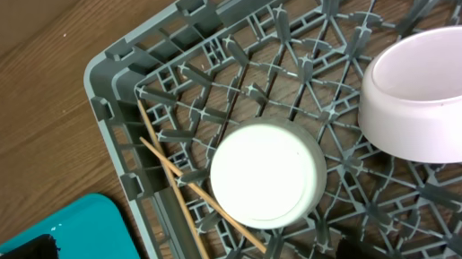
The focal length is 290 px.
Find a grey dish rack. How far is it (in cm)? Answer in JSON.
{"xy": [257, 50], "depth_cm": 35.8}
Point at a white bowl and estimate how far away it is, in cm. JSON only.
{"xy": [422, 99], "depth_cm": 20.8}
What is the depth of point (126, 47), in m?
0.323
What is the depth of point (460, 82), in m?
0.198
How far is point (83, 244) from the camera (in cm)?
45.9
